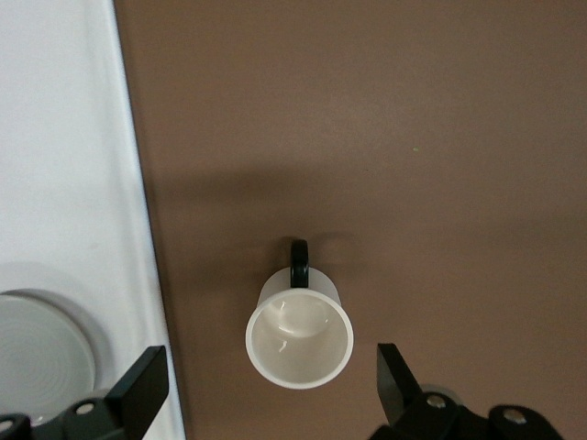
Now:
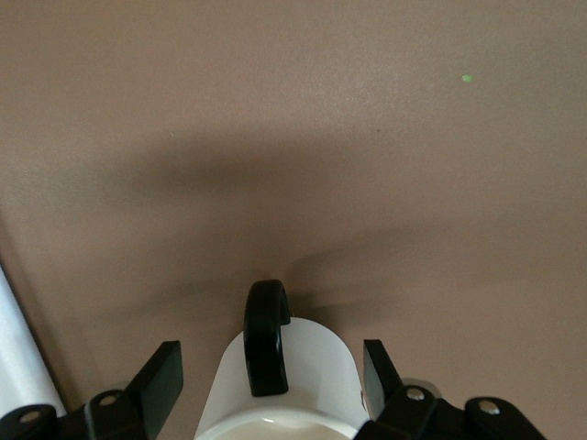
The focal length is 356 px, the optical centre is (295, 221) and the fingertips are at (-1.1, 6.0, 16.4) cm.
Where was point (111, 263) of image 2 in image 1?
[209, 227]
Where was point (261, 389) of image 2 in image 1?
[296, 284]
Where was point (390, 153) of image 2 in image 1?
[372, 182]
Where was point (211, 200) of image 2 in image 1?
[270, 197]
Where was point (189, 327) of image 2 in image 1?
[246, 267]
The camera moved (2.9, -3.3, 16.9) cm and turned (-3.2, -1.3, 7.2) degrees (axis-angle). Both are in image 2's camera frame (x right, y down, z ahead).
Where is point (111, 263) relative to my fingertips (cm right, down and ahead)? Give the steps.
In image 1: (209, 227)
Lens distortion: small
With the camera's turn undone = (209, 227) rotated by (3.2, 1.3, -7.2) degrees = (218, 217)
Shift in x = 218 − 111 = 107 px
Pixels from centre = 218 − 295 = -77 px
Depth = (focal length × move right − pixels from centre × move ahead) ÷ shift = (356 × 2.9 − (-77) × 16.9) ÷ 107 = (1032.4 − (-1301.3)) ÷ 107 = 2333.7 ÷ 107 = 21.8 cm
Right of the camera = (x − centre x) × depth ÷ focal length = (111 − 295) × 21.8 ÷ 356 = -11.3 cm
Down from the camera = (y − centre y) × depth ÷ focal length = (263 − 221) × 21.8 ÷ 356 = 2.6 cm
From the fingertips = (right, down, depth) − fingertips = (-11.3, 2.6, 21.8) − (-1.1, 6.0, 16.4) = (-10.2, -3.4, 5.4) cm
Between the fingers? no
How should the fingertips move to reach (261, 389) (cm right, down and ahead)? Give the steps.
In image 1: (296, 284)
Lens distortion: small
With the camera's turn undone = (296, 284) rotated by (3.2, 1.3, -7.2) degrees = (311, 263)
Shift in y = 263 − 389 = -126 px
Pixels from centre = 263 − 221 = 42 px
Depth = (focal length × move down − pixels from centre × move ahead) ÷ shift = (356 × (-3.3) − 42 × 16.9) ÷ (-126) = (-1174.8 − 709.8) ÷ (-126) = -1884.6 ÷ (-126) = 15.0 cm
Right of the camera = (x − centre x) × depth ÷ focal length = (261 − 295) × 15.0 ÷ 356 = -1.4 cm
Down from the camera = (y − centre y) × depth ÷ focal length = (389 − 221) × 15.0 ÷ 356 = 7.1 cm
From the fingertips = (right, down, depth) − fingertips = (-1.4, 7.1, 15.0) − (-1.1, 6.0, 16.4) = (-0.3, 1.1, -1.4) cm
Between the fingers? yes
